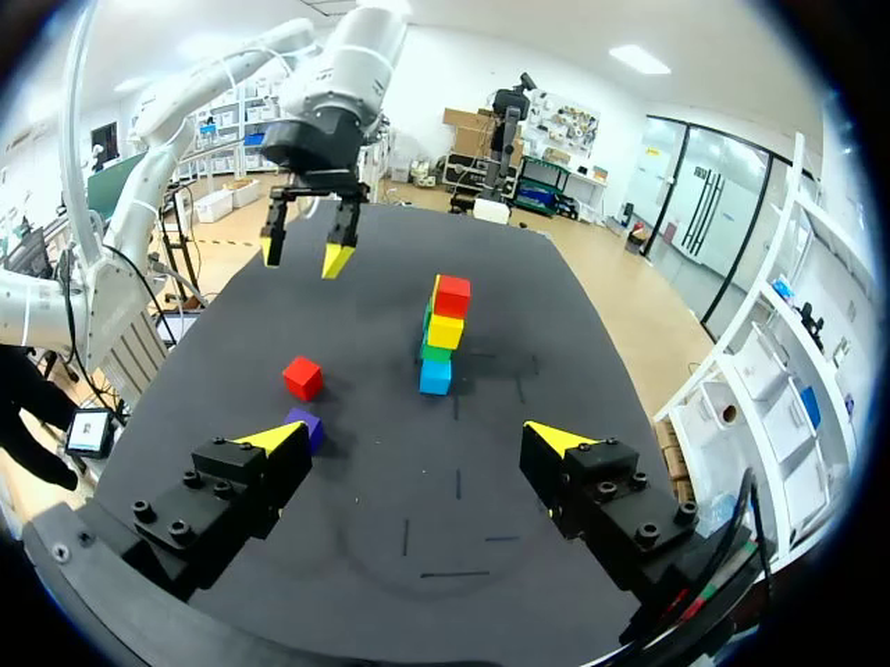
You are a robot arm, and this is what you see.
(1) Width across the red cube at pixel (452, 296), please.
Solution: 3.4 centimetres.
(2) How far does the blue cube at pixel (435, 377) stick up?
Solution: 3.1 centimetres.
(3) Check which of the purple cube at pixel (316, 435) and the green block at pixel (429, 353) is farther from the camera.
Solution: The green block.
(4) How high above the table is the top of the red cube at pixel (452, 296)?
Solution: 11.8 centimetres.
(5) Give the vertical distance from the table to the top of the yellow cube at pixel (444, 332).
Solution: 8.7 centimetres.
